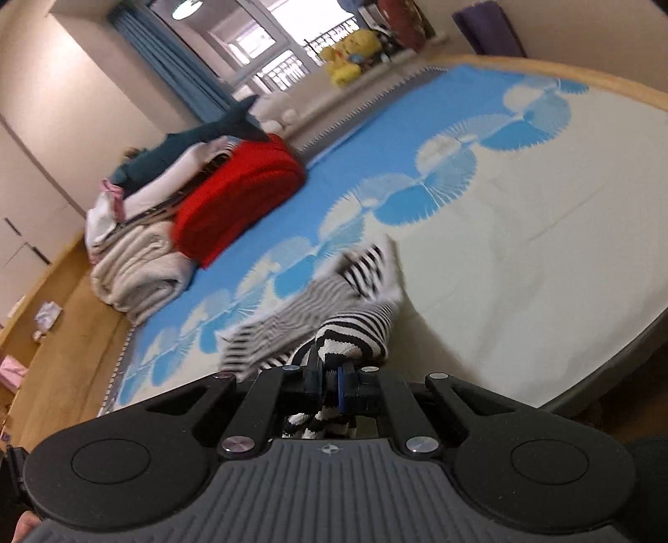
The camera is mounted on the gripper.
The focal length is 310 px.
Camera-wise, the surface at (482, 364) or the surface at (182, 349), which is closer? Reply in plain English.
Of the surface at (482, 364) and the surface at (182, 349), the one in front from the camera's view is the surface at (482, 364).
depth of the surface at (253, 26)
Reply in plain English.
From the viewpoint of this photo, the surface at (253, 26) is 172.0 centimeters away.
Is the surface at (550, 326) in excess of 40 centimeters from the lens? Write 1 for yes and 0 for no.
0
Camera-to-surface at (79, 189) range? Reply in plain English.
The camera is separated from the surface at (79, 189) by 146.5 centimeters.
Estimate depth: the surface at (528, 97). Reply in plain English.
The range from the camera to the surface at (528, 97) is 57.1 centimeters.
